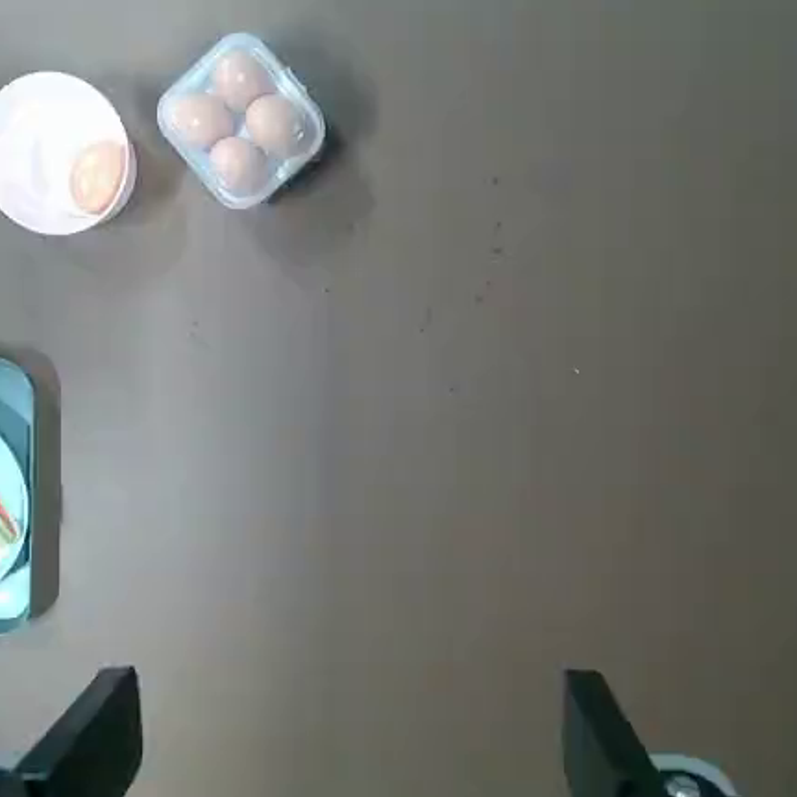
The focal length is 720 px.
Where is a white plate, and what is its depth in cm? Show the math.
Position in the image: (47, 115)
Endpoints: (21, 78), (85, 230)
Size in pixels = √((85 − 21)² + (230 − 78)²) = 165 px
Actual size ≈ 12.2 cm
Distance = focal length × actual size / size in pixels = 720 × 12.2 / 165 = 53.2 cm
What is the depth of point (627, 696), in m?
0.640
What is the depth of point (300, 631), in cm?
64.2
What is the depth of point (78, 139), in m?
0.569
